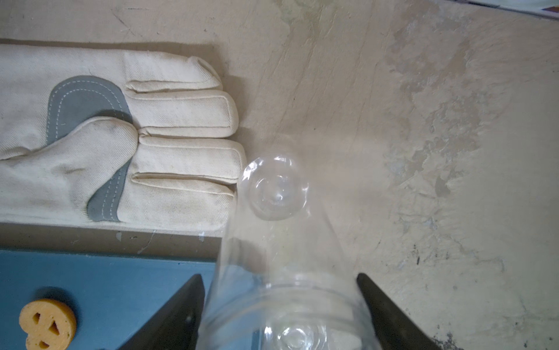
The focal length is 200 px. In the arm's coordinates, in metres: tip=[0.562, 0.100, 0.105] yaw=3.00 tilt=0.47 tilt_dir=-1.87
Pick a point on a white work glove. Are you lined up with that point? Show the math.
White work glove: at (72, 180)
Spot straight below the gripper: (272, 233)
Offset right in the picture: about -0.156 m
Offset up in the picture: about 0.045 m
Picture right, in the arm's axes = (cos(yaw), sin(yaw)) = (cos(3.00), sin(3.00)) = (-0.990, 0.141)
Picture up, in the arm's axes = (-sin(yaw), cos(yaw)) = (-0.141, -0.990)
Move = offset right * picture right + offset up * picture up = -0.156 * (-0.990, 0.141) + 0.045 * (-0.141, -0.990) = (0.148, -0.067) m
New position = tip + move = (0.562, 0.100) + (0.148, -0.067) = (0.710, 0.033) m
Length of the move = sqrt(0.148^2 + (-0.067)^2) = 0.162 m
Lined up (within 0.02 m)? 0.162 >= 0.02, so no
